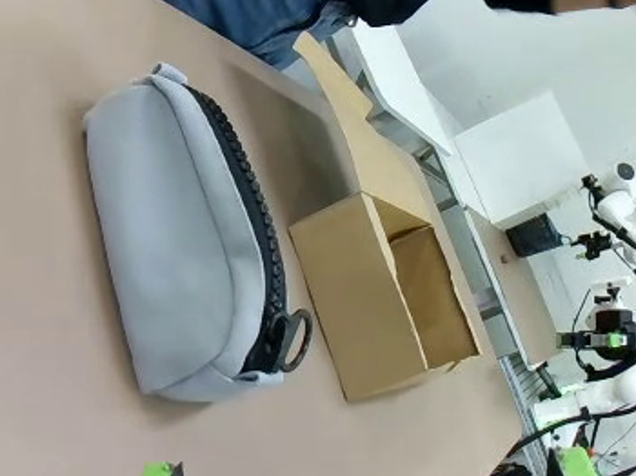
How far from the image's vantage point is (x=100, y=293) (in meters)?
0.38

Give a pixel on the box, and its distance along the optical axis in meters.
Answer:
[386,287], 0.600 meters

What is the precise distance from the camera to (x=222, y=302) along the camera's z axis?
14.36 inches

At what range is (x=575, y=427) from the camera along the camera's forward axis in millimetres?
2081

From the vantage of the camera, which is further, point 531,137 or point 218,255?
point 531,137

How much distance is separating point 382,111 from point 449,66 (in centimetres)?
163.3

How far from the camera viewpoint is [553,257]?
314.4cm

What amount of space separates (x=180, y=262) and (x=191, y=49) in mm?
328

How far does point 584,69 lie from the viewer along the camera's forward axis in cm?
341.9

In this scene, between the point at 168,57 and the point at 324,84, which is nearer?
the point at 168,57

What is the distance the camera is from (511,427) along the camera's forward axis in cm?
110.2

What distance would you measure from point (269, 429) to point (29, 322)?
0.22m

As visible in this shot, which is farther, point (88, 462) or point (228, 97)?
point (228, 97)

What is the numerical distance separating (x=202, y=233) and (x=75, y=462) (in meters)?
0.15

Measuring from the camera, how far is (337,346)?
0.61m

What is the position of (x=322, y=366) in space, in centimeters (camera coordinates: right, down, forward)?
(0.4, 11.6, 59.1)

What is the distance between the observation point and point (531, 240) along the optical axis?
2.75 m

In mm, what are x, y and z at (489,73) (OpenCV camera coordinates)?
(855, -826, 3150)
